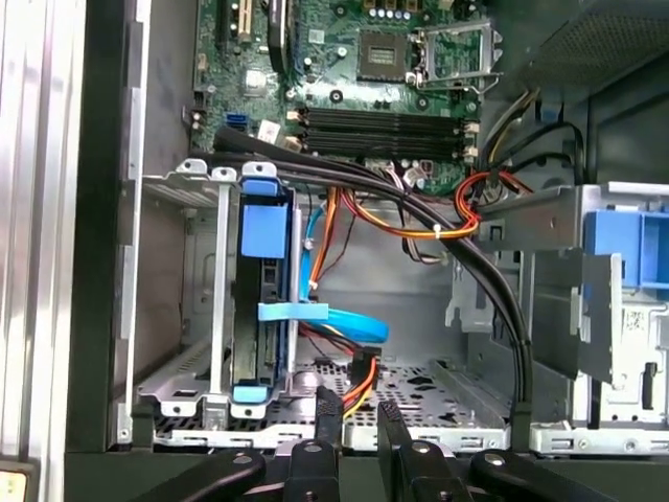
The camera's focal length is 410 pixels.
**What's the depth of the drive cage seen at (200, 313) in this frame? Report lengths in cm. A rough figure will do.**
36 cm.

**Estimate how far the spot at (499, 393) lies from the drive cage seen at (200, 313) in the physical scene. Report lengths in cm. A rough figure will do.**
25 cm.

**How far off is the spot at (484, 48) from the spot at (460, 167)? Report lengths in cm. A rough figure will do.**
10 cm.

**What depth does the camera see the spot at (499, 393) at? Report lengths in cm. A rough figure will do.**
30 cm.

